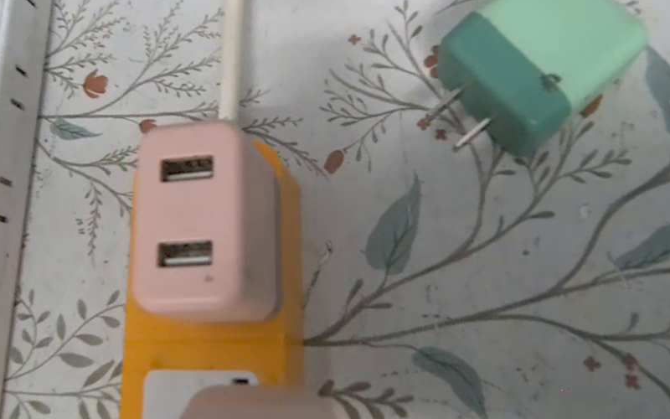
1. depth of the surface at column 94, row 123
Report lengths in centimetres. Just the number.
21.5
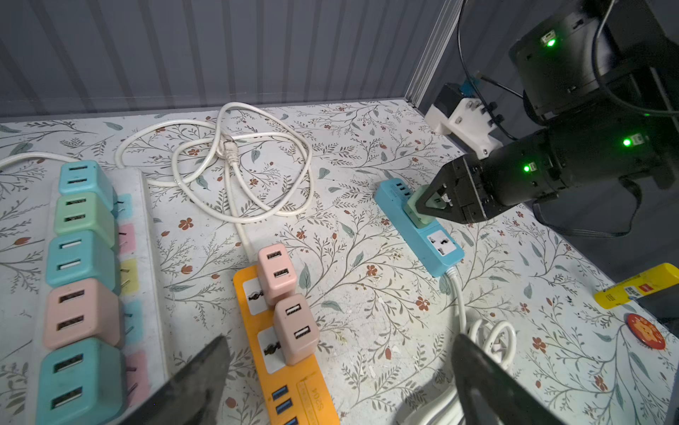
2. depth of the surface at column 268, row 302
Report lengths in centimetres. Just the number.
21.6
